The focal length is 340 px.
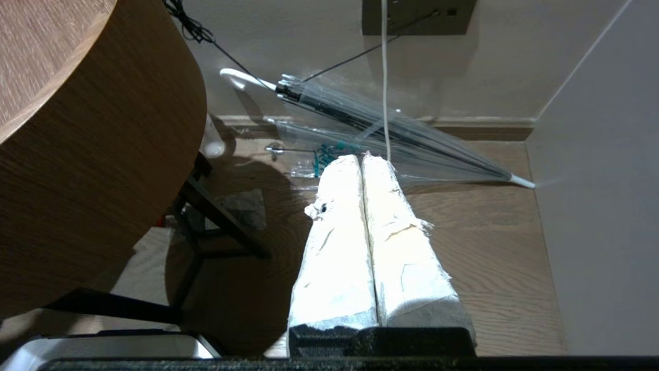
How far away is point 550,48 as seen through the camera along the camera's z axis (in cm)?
57.4

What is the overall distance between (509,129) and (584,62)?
0.720 feet

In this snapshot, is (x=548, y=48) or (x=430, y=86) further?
(x=430, y=86)

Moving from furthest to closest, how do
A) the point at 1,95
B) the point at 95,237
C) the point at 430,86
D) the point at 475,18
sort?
1. the point at 430,86
2. the point at 475,18
3. the point at 95,237
4. the point at 1,95

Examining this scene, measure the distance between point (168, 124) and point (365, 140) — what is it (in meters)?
0.462

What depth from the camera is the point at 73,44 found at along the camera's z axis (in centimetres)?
22.3

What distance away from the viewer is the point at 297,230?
0.768 meters

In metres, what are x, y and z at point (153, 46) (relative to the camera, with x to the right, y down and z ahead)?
(-0.144, -0.113, 0.275)

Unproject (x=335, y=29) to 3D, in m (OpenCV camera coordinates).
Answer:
(0.010, -0.264, 0.573)

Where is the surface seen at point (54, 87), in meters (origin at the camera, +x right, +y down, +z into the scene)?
(-0.167, -0.059, 0.202)

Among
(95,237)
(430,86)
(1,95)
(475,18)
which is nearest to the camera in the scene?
(1,95)

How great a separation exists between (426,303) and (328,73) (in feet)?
2.145

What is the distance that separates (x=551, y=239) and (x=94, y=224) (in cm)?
77.0

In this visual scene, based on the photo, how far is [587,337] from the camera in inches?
22.16

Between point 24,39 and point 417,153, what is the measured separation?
0.624 meters

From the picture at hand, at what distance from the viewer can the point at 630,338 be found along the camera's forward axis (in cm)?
46.6

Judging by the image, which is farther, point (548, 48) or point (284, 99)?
point (284, 99)

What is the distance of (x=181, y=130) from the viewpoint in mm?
320

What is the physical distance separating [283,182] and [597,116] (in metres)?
0.627

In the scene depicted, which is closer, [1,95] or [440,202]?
[1,95]

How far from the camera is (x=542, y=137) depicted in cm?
72.7

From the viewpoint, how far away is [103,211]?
0.265 m

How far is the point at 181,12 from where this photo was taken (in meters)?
0.495
